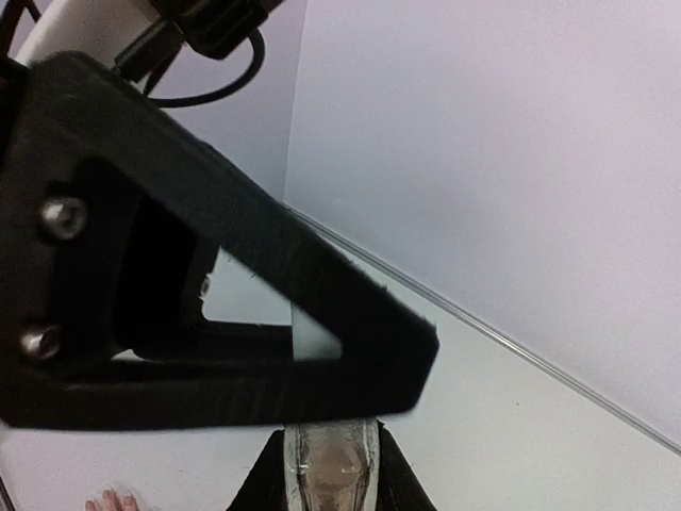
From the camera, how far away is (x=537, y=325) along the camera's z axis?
57.7cm

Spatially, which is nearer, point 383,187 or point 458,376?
point 458,376

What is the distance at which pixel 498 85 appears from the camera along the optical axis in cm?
48.2

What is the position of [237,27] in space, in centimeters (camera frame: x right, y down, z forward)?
(-2.9, -7.0, 9.5)

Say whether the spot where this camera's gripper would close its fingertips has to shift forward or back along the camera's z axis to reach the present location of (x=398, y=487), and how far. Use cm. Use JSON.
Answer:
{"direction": "back", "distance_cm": 2.9}

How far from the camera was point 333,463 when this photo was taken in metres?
0.07

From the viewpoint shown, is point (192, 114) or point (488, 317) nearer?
point (192, 114)

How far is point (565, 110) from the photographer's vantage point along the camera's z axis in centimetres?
43.1

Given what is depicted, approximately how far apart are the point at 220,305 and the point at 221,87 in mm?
393

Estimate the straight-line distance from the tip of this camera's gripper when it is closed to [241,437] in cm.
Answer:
36.7

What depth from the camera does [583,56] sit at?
38.1cm

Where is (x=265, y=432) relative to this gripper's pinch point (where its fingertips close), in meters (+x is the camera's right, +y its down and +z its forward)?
(-0.085, 0.165, 0.316)

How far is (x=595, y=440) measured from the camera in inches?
17.12

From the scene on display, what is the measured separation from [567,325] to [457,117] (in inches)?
15.76

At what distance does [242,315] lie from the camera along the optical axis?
1.834ft

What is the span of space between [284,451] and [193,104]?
64.8 centimetres

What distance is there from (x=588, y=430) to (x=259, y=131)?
836 mm

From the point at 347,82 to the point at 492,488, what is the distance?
0.70m

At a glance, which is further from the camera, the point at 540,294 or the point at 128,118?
the point at 540,294

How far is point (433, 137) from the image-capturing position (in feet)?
1.92

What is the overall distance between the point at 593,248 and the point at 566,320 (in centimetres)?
14.0

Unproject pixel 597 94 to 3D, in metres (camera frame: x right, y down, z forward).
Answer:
(0.375, -0.230, 0.390)

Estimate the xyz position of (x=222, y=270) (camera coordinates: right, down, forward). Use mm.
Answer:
(-195, 25, 633)

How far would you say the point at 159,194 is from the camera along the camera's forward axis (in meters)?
0.05

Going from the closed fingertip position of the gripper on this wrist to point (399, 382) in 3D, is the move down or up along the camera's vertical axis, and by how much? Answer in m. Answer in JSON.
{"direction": "up", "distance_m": 0.030}
